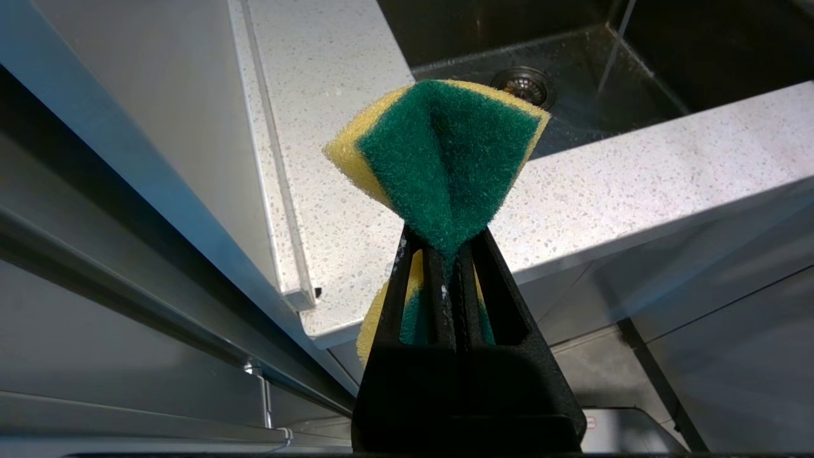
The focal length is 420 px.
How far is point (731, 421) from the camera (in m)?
0.830
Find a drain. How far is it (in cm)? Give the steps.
Position in the image: (524, 81)
Endpoints: (499, 71), (554, 95)
Size in pixels = sqrt((554 - 499)^2 + (95 - 71)^2) = 60 px
Real size: about 10.9 cm
Depth = focal length * real size / size in pixels = 420 * 10.9 / 60 = 76.3 cm
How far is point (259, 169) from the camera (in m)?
0.336
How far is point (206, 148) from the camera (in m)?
0.215
